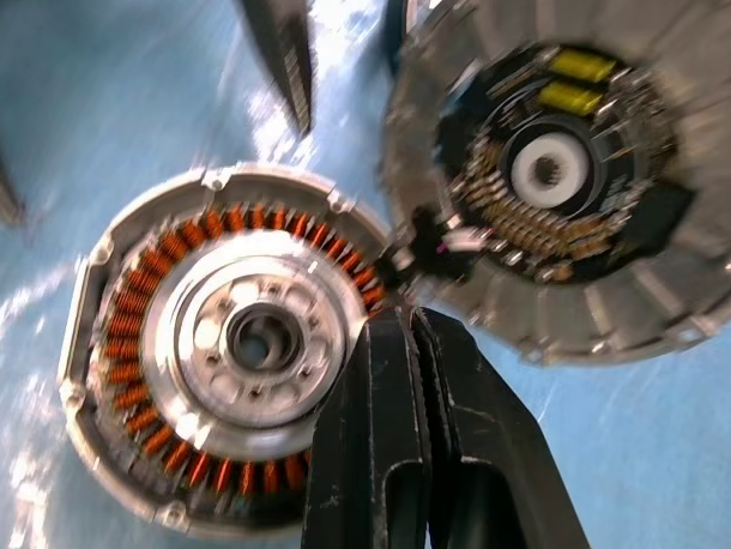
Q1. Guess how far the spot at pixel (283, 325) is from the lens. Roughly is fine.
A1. 0.13 m

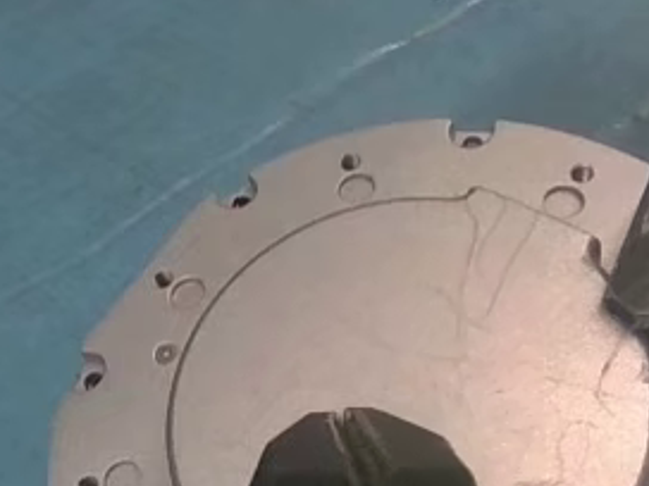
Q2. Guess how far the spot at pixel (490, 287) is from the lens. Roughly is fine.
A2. 0.12 m

